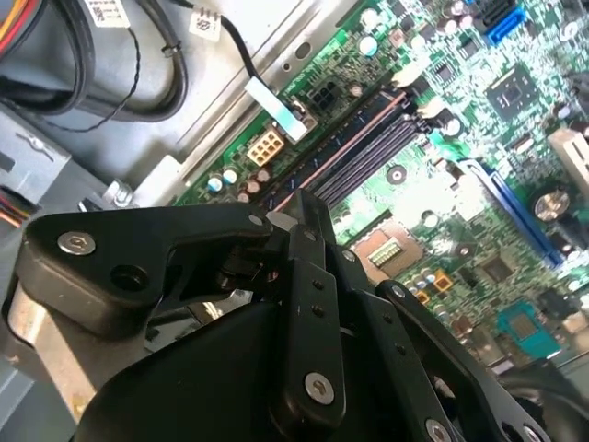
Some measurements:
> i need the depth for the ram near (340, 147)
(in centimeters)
Roughly 16.9 centimeters
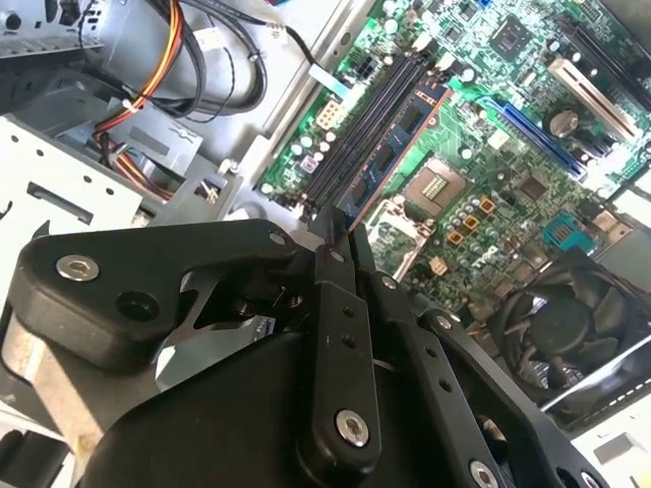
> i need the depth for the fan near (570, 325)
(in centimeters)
Roughly 27.0 centimeters
